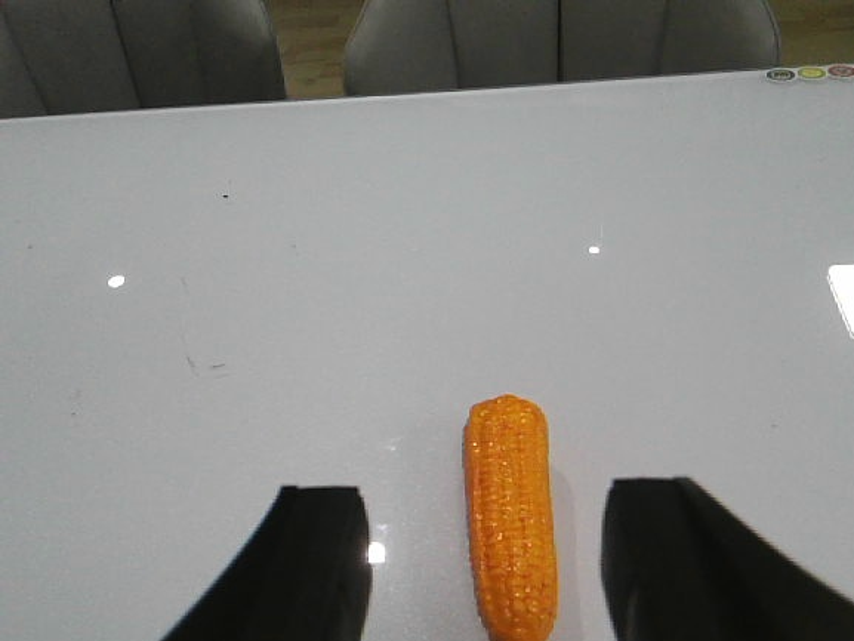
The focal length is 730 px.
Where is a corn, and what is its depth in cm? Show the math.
Position in the image: (505, 433)
Endpoints: (470, 532), (553, 527)
Apparent span = √((553 − 470)² + (532 − 527)²) = 83 px
Physical span ≈ 3.9 cm
Depth = focal length × physical span / apparent span = 730 × 3.9 / 83 = 34.3 cm
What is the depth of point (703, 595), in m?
0.09
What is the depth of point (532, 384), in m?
0.46
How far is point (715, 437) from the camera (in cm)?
41.5
